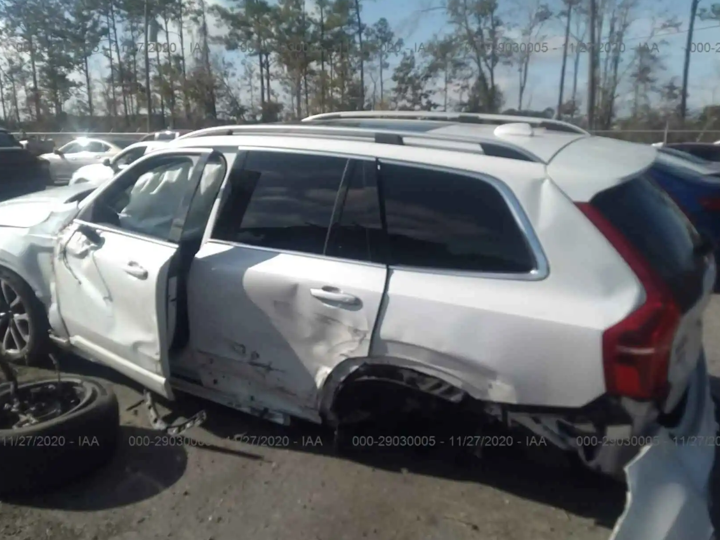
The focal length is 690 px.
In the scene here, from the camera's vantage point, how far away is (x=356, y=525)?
10.5ft

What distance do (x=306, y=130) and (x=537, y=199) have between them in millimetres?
1505

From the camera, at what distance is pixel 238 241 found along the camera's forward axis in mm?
3767

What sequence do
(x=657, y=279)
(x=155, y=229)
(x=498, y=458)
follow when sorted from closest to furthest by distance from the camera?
(x=657, y=279) < (x=498, y=458) < (x=155, y=229)

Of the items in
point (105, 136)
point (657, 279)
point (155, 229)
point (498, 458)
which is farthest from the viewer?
point (105, 136)

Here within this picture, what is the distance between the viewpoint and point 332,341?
3397 mm

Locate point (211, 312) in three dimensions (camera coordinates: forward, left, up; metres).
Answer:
(3.76, 0.81, -0.23)

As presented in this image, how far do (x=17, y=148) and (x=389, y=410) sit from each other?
15.7m

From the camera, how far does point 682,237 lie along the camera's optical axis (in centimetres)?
335

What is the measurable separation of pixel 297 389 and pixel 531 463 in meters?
1.25

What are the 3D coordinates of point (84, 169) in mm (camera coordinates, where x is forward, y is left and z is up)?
(12413, 4984, 1811)

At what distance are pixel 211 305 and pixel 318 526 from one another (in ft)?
4.27

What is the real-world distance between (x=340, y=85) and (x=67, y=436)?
32395mm

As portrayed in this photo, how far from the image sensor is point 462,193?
3.25m

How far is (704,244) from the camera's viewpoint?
3.60 m

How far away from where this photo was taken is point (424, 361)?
316 cm

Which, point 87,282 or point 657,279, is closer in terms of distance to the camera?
point 657,279

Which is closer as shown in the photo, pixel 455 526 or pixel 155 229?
pixel 455 526

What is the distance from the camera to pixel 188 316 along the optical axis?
3866 millimetres

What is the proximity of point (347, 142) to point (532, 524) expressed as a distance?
2.08m

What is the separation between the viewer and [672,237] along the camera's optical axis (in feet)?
10.6

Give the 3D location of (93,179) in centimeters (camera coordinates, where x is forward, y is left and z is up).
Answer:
(1209, 470, 159)
